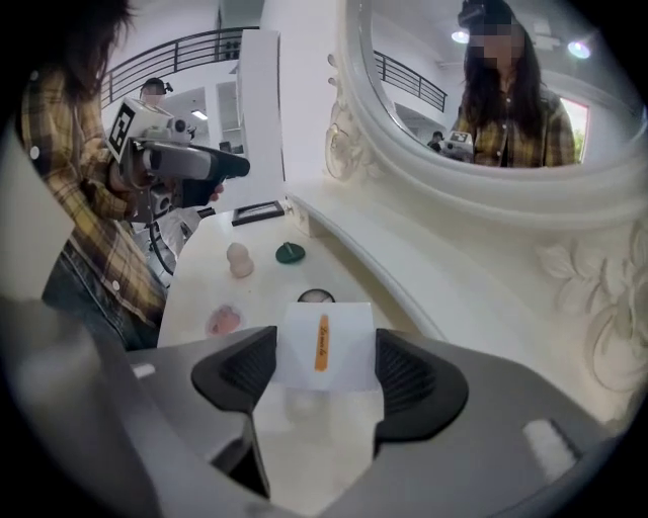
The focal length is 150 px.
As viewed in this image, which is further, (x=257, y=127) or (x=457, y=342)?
(x=257, y=127)

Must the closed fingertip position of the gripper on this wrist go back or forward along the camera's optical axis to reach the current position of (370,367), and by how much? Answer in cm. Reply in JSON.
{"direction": "back", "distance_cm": 2.6}

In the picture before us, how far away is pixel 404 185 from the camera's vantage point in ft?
0.65

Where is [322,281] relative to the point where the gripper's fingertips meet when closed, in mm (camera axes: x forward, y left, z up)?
(132, 1, 10)

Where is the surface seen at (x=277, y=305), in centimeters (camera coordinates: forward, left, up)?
(20.2, 6.9, -7.0)

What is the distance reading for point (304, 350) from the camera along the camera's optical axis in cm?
9.3

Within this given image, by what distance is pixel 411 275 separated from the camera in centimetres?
12.5

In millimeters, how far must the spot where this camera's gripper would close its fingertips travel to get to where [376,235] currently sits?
123

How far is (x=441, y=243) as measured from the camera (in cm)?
16.9

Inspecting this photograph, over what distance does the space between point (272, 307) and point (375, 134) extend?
306 mm

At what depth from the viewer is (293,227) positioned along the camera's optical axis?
0.38 metres

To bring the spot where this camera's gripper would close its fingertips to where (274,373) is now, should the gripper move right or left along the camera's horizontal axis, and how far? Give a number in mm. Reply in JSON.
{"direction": "left", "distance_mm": 28}

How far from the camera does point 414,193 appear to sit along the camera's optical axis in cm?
18.9

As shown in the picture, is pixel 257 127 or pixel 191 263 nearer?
pixel 191 263

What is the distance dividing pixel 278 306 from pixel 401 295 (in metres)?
0.16

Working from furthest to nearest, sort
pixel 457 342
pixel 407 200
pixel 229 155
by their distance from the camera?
pixel 407 200, pixel 229 155, pixel 457 342

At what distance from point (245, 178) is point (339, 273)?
1164 millimetres

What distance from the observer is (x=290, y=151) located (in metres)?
0.87

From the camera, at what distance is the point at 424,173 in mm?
155

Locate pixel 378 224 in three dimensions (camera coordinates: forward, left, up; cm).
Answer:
(20.0, -6.9, 4.2)

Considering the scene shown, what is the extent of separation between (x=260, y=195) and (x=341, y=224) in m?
1.17

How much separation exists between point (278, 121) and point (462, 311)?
1.35 metres

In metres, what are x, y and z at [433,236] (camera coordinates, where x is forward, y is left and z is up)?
(0.182, -0.145, 0.025)

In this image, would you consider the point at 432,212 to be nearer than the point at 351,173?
Yes

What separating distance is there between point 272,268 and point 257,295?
0.06 m

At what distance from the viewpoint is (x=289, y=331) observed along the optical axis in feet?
0.33

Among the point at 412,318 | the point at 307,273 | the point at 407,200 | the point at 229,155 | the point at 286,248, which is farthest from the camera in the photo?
the point at 286,248
